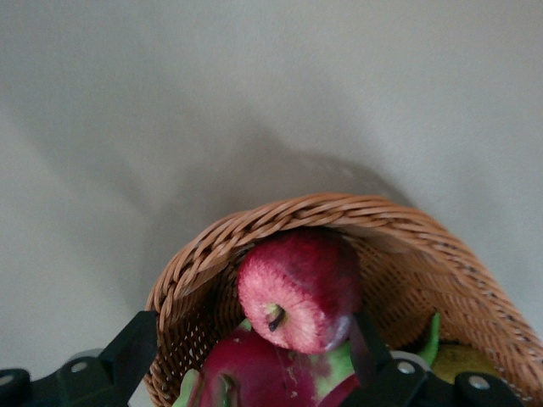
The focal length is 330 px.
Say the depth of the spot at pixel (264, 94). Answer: 221 millimeters
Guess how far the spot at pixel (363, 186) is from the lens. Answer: 243 millimeters
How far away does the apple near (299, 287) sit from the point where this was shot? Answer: 174 millimeters
